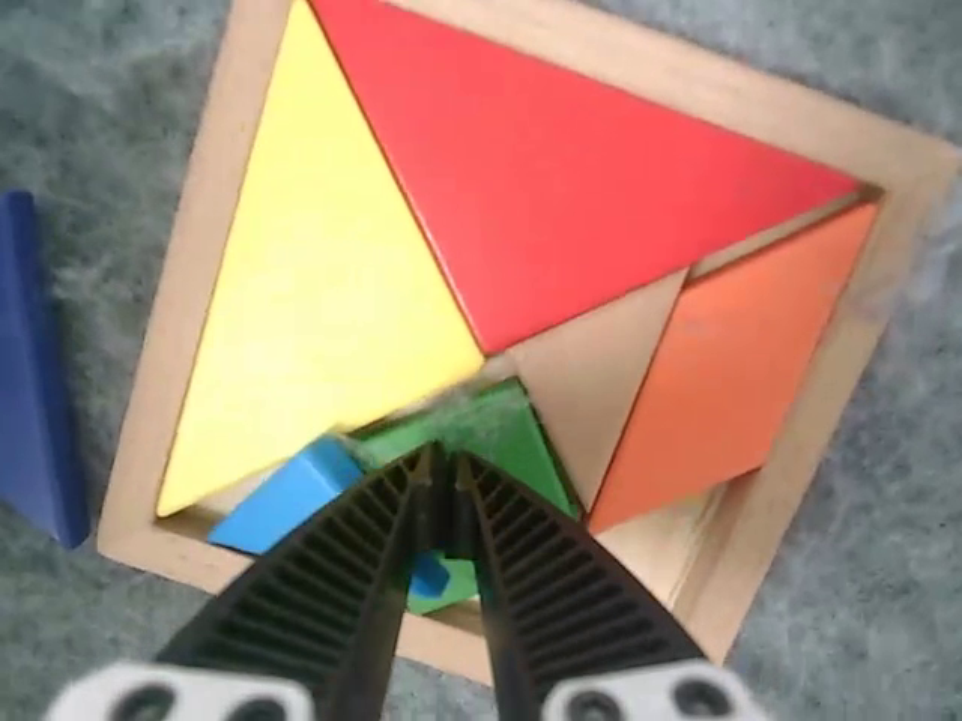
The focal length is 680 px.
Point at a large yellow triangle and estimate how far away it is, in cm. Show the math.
Position in the image: (335, 326)
Edges: (223, 255), (462, 319)
Apparent size = √((462 - 223)² + (319 - 255)²) = 247 px
Real size ≈ 4.7 cm
Distance = focal length × real size / apparent size = 680 × 4.7 / 247 = 12.9 cm
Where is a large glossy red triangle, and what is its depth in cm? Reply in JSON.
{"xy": [562, 191], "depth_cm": 12.3}
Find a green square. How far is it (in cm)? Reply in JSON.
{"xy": [492, 424], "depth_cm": 13.0}
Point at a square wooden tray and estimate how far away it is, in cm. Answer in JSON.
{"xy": [702, 552], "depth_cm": 13.7}
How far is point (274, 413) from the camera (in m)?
0.135
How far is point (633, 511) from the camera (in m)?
0.133
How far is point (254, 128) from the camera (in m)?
0.125
